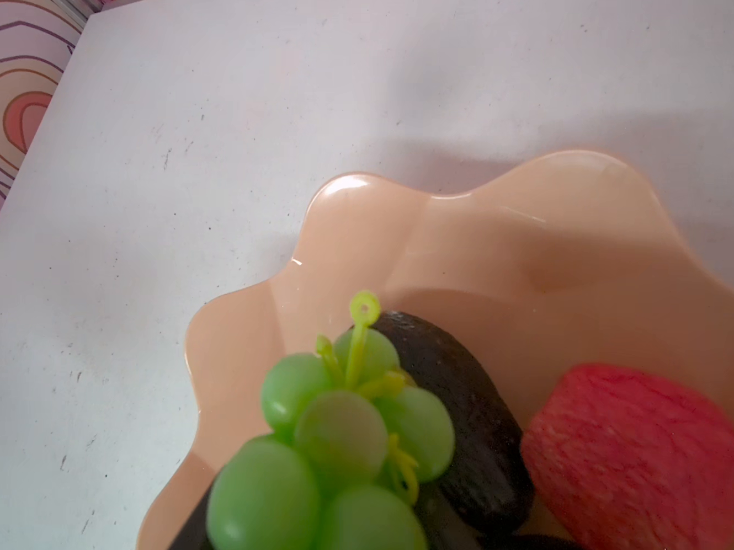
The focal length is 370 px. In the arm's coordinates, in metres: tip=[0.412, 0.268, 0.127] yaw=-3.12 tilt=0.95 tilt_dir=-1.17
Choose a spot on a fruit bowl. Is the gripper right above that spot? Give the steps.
Fruit bowl: pixel (549, 265)
Spot straight below the gripper: (413, 456)
Gap right in the picture ~ 0.071 m
Gap up in the picture ~ 0.067 m
Picture right, in the arm's axes = (cos(yaw), sin(yaw)) = (cos(-3.12), sin(-3.12)) = (-1.000, -0.022)
Picture up, in the arm's axes = (-sin(yaw), cos(yaw)) = (0.022, -1.000)
Move = gap right * picture right + gap up * picture up = 0.071 * (-1.000, -0.022) + 0.067 * (0.022, -1.000) = (-0.070, -0.069) m
Target = tip + move = (0.412, 0.268) + (-0.070, -0.069) = (0.342, 0.199) m
Length of the move = sqrt((-0.070)**2 + (-0.069)**2) = 0.098 m
Lined up (within 0.02 m)? 0.098 >= 0.02, so no
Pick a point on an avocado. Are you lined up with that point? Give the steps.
Avocado: pixel (487, 485)
Spot straight below the gripper: (413, 456)
Gap right in the picture ~ 0.036 m
Gap up in the picture ~ -0.006 m
Picture right, in the arm's axes = (cos(yaw), sin(yaw)) = (cos(-3.12), sin(-3.12)) = (-1.000, -0.022)
Picture up, in the arm's axes = (-sin(yaw), cos(yaw)) = (0.022, -1.000)
Move = gap right * picture right + gap up * picture up = 0.036 * (-1.000, -0.022) + (-0.006) * (0.022, -1.000) = (-0.036, 0.005) m
Target = tip + move = (0.412, 0.268) + (-0.036, 0.005) = (0.376, 0.273) m
Length of the move = sqrt((-0.036)**2 + 0.005**2) = 0.036 m
Lined up (within 0.02 m)? 0.036 >= 0.02, so no
